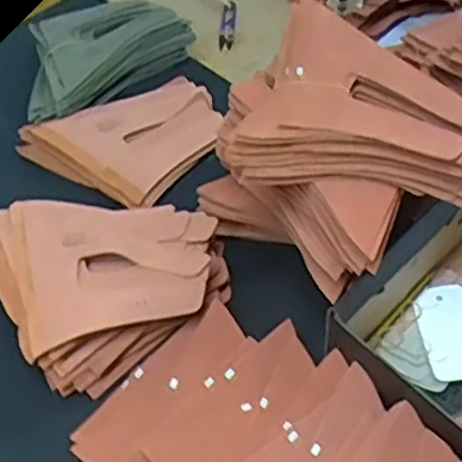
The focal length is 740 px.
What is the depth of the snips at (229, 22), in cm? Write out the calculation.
Edge pixels: (231, 0), (225, 48)
Real span ≈ 6.9 cm
Span in the image = √((231 - 225)² + (48 - 0)²) = 48 px
Depth = focal length × real span / span in the image = 740 × 6.9 / 48 = 106.4 cm
